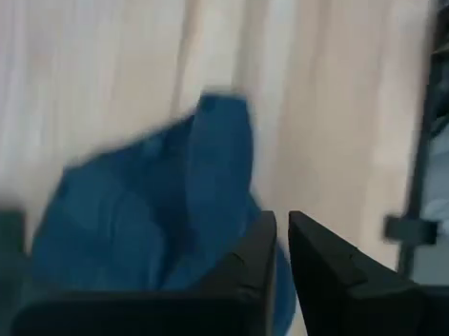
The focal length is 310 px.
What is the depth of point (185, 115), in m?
0.25
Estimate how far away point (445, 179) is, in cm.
30.0
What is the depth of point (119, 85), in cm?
24.0
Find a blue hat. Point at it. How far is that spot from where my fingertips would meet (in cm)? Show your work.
Where the fingertips would meet: pixel (277, 221), depth ≈ 11.0 cm
Blue hat: pixel (155, 227), depth ≈ 24.0 cm
Ahead = object depth − fingertip depth = 24.0 − 11.0 = 13.0 cm
Right of the fingertips ≈ -8.2 cm
Down from the fingertips ≈ 2.7 cm
Straight-line distance = √(ahead² + right² + down²) = √(13.0² + (-8.2)² + 2.7²) = 15.6 cm
